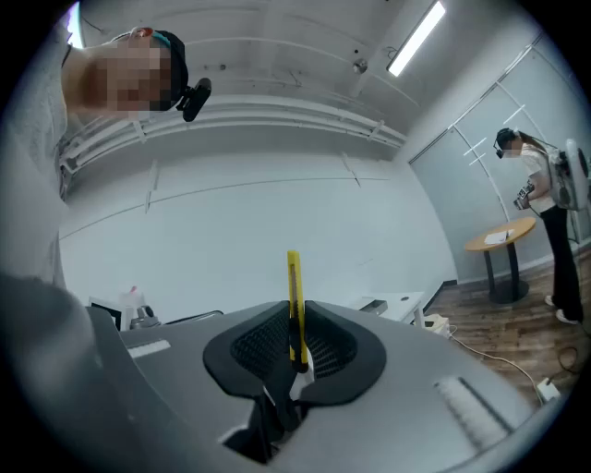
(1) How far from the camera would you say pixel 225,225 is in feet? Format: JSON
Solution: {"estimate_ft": 3.8}
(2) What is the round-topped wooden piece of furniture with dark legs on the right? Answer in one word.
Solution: Table
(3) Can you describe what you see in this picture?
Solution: A fisheye view of a bright room shows a black gripper with a slim yellow item, a person in a cap close by on the left, and another person standing near a round wooden table on the right.
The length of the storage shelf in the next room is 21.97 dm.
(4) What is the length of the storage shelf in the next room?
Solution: The storage shelf in the next room is 21.97 dm long.
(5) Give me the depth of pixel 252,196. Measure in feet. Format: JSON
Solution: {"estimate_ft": 4.3}
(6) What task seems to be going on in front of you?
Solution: The gripper seems to be holding a slim yellow tool upright above a grey surface.
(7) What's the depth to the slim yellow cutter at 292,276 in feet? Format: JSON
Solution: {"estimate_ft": 0.4}
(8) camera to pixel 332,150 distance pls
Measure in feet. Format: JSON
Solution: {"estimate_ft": 6.4}
